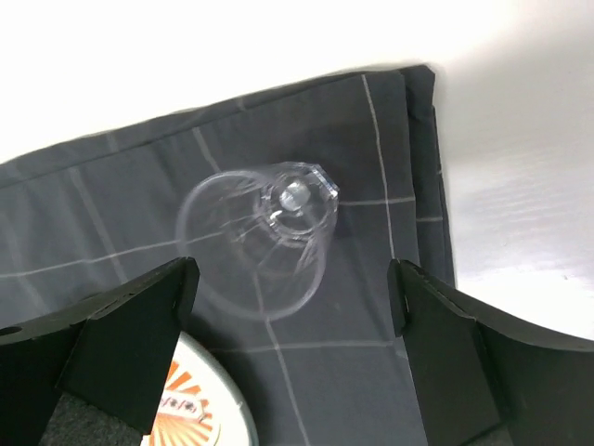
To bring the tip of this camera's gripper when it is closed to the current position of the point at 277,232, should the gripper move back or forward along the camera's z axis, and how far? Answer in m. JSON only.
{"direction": "forward", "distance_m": 0.062}

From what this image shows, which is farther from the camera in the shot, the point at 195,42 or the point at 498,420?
the point at 195,42

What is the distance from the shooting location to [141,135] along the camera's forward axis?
0.709 ft

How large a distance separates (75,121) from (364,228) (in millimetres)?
195

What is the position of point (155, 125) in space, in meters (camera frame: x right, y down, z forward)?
(-0.088, -0.055, 0.212)

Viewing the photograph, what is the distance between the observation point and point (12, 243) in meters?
0.279

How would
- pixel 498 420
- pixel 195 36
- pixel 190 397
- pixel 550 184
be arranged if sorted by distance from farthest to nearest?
pixel 190 397, pixel 195 36, pixel 550 184, pixel 498 420

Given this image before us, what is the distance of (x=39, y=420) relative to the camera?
6.8cm

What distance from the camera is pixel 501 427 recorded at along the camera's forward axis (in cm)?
7.0

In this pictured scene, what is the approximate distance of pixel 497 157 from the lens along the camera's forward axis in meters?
0.173

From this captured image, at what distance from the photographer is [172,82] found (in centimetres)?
20.6

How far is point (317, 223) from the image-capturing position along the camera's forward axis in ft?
0.661

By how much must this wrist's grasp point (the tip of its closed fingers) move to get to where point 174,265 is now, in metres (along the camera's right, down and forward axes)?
(-0.043, -0.002, -0.013)

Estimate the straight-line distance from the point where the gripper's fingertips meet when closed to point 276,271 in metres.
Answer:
0.074

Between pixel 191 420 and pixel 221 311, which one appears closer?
pixel 221 311

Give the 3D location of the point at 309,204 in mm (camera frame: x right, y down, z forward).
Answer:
(2, -8, 199)

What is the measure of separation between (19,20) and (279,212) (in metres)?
0.199

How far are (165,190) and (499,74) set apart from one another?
0.190 metres

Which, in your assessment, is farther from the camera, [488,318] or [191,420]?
[191,420]

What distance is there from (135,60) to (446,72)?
170 millimetres

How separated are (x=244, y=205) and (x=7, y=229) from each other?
20.2 cm

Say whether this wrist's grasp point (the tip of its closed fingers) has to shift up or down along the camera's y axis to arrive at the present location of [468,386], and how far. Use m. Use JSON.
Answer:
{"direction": "down", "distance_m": 0.018}

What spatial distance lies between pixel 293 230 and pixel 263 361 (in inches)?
4.04

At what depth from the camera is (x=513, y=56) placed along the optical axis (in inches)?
6.25

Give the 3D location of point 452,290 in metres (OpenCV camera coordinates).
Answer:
(0.043, 0.021, 0.107)

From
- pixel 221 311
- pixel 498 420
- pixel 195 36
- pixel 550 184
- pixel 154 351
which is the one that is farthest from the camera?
pixel 221 311

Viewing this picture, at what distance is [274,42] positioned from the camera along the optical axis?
0.184 metres
